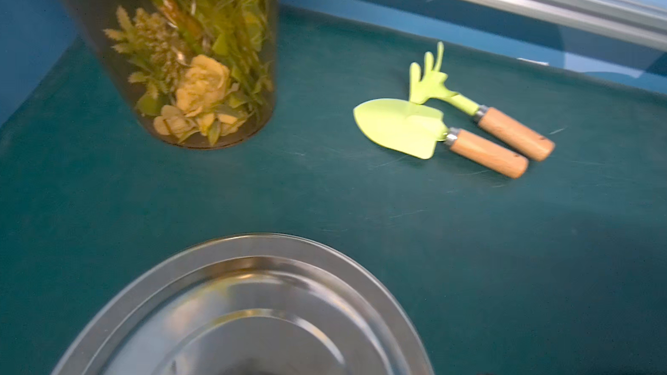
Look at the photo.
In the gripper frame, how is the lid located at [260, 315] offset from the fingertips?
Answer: Left by 54 millimetres, then down by 66 millimetres, then forward by 85 millimetres.
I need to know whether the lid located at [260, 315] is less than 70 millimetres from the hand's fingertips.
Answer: No.
